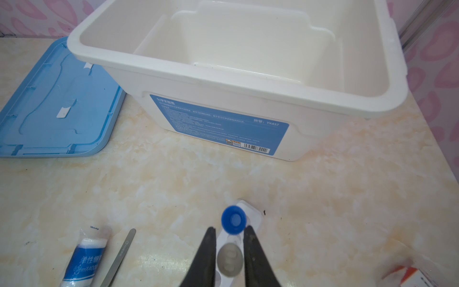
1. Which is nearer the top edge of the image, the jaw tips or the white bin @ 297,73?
The white bin @ 297,73
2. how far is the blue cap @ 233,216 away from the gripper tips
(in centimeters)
2 centimeters
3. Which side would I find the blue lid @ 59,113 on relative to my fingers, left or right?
Left
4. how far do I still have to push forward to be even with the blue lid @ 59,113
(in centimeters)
28 centimeters
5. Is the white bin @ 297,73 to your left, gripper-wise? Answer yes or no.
No
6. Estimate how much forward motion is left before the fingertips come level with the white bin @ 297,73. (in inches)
12 inches
